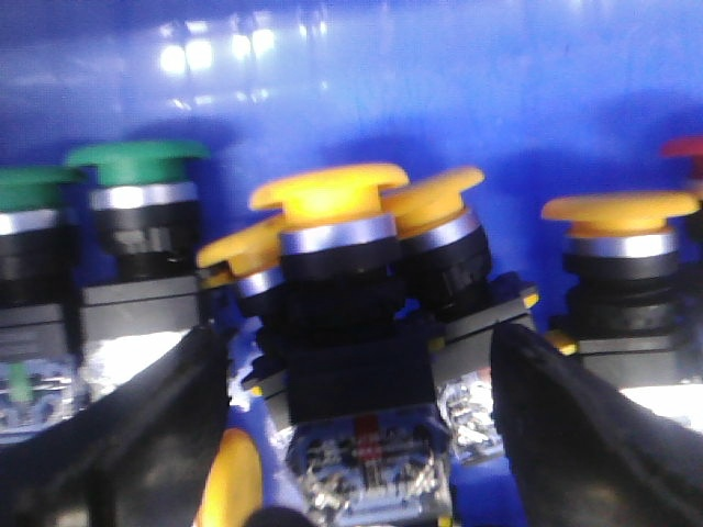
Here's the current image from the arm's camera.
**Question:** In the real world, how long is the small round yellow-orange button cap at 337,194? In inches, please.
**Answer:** 1.4 in end to end.

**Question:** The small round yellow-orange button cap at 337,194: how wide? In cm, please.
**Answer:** Roughly 1.2 cm.

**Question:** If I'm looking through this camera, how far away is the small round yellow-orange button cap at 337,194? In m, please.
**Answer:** 0.120 m, roughly.

